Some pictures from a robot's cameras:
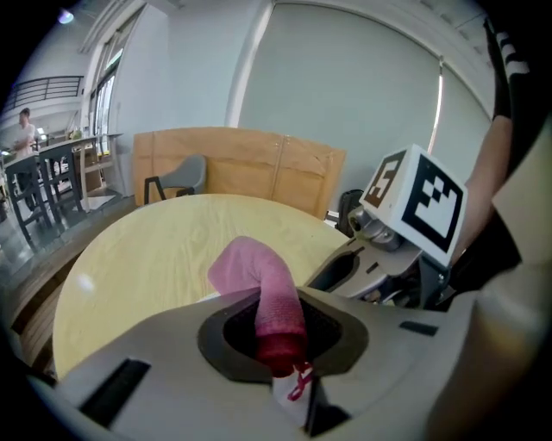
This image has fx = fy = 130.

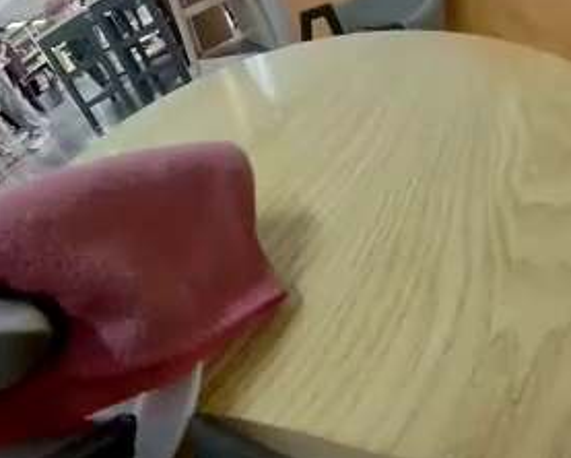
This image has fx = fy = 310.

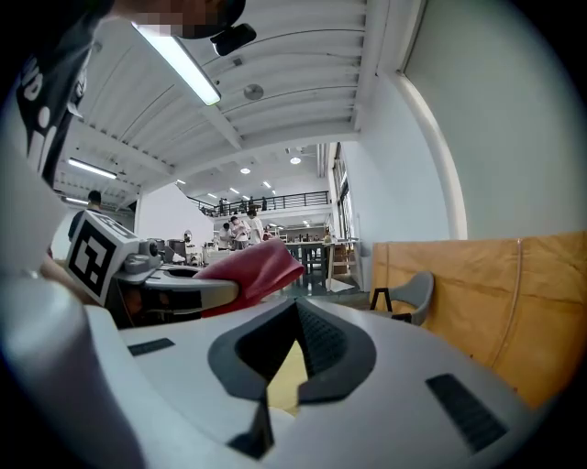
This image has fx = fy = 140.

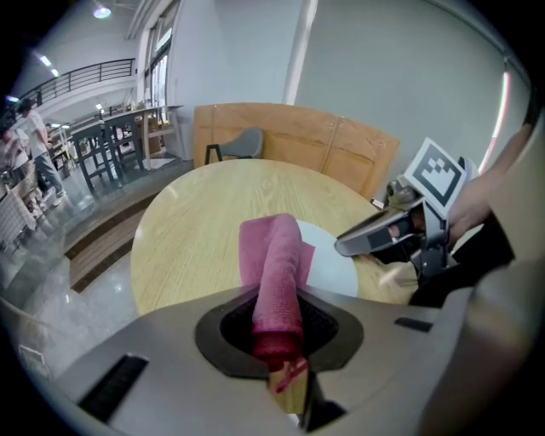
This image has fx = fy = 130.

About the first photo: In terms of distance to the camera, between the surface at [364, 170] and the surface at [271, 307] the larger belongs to the surface at [364, 170].
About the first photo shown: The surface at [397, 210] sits 2.4 inches from the camera.
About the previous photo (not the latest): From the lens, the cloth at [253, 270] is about 6.5 inches away.
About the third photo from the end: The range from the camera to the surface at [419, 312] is 4.9 inches.
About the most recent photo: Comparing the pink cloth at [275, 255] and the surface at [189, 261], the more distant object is the surface at [189, 261].
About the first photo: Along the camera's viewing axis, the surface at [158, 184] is 32.2 inches out.
